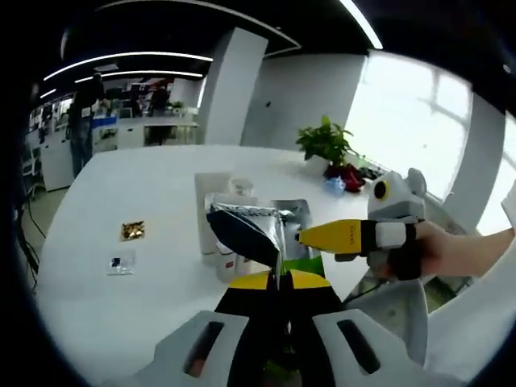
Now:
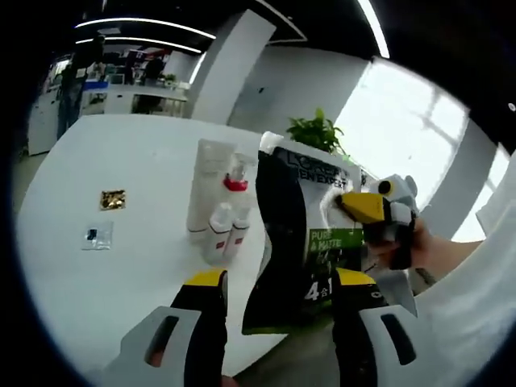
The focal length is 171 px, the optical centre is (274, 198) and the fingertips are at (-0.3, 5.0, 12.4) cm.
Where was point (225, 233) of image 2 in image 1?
[231, 254]
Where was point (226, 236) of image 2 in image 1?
[234, 256]
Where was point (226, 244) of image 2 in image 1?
[235, 263]
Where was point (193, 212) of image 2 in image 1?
[202, 237]
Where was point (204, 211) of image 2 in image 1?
[211, 236]
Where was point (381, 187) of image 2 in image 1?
[377, 191]
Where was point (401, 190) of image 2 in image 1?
[399, 193]
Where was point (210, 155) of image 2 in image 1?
[207, 185]
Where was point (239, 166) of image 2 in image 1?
[238, 192]
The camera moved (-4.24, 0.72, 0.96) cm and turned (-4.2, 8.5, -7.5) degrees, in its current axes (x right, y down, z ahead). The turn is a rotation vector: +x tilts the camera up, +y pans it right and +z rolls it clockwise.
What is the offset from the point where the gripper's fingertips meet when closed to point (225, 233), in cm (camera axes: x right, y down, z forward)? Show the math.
Same point in image 1: (231, 254)
Lens distortion: small
Without the rotation = (231, 254) rotated by (4.2, -8.5, 7.5) degrees = (198, 235)
Parallax in x = 198 − 225 = -27 px
Pixels from centre = 198 − 274 = -76 px
Depth = (focal length × move right − pixels from centre × move ahead) ÷ parallax = (171 × (-4.24) − (-76) × 0.96) ÷ (-27) = (-725.04 − (-72.96)) ÷ (-27) = -652.08 ÷ (-27) = 24.2 cm
Right of the camera ≈ -7.2 cm
Down from the camera ≈ 5.1 cm
From the fingertips = (right, down, depth) − fingertips = (-7.2, 5.1, 24.2) − (-0.3, 5.0, 12.4) = (-6.9, 0.1, 11.8) cm
Is that point where the fingertips would close? no
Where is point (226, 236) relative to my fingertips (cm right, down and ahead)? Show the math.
Same point in image 1: (234, 256)
Lens distortion: too large to triangulate
Depth ≈ 24.1 cm
Right of the camera ≈ -6.9 cm
Down from the camera ≈ 5.6 cm
From the fingertips = (right, down, depth) − fingertips = (-6.9, 5.6, 24.1) − (-0.3, 5.0, 12.4) = (-6.6, 0.6, 11.7) cm
Is that point where the fingertips would close? no
